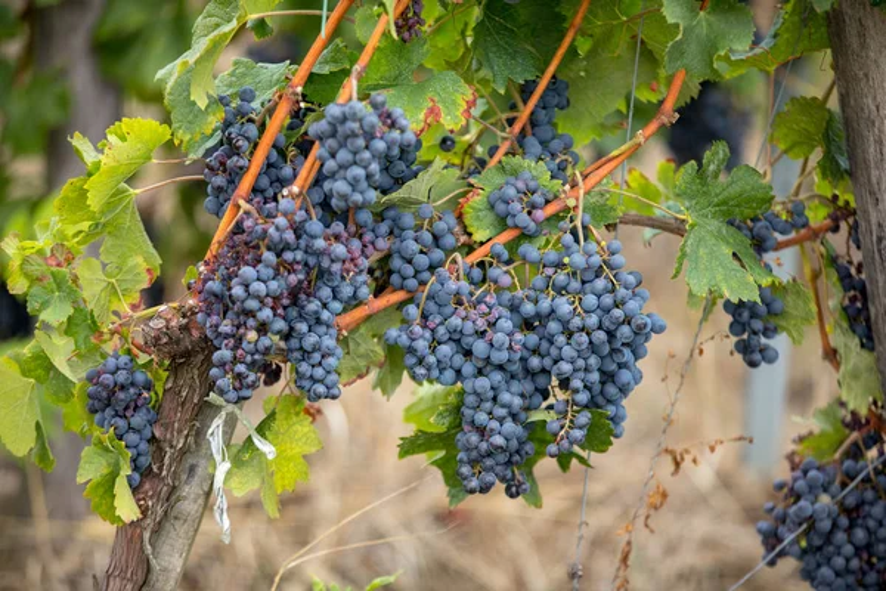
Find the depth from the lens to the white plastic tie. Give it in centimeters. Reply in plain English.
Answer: From where the picture was taken, the white plastic tie is about 111.6 centimetres away.
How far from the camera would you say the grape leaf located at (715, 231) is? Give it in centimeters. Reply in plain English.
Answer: The z-distance from the camera to the grape leaf located at (715, 231) is 112.5 centimetres.
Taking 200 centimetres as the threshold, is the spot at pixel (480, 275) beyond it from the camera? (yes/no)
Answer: no
